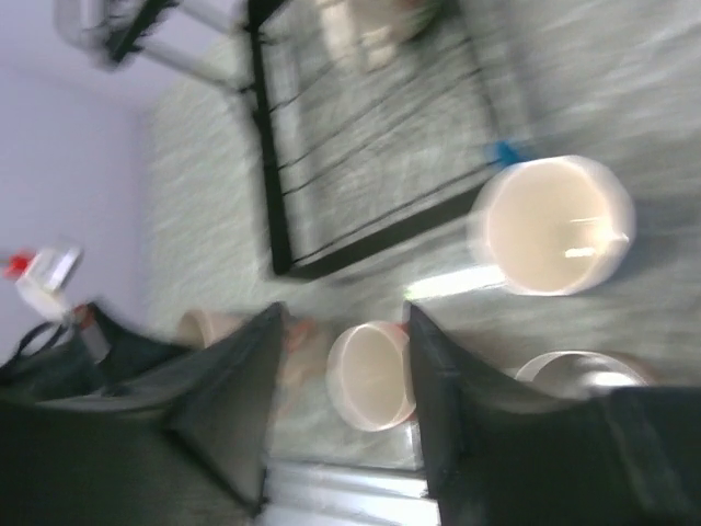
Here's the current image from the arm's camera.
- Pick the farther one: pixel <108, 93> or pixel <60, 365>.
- Pixel <108, 93> is the more distant one.
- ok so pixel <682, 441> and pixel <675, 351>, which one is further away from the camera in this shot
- Pixel <675, 351>, it's more distant.
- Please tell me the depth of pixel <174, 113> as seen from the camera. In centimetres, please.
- Depth: 87.4 cm.
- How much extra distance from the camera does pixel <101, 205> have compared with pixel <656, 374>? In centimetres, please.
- Just about 55.2 cm.
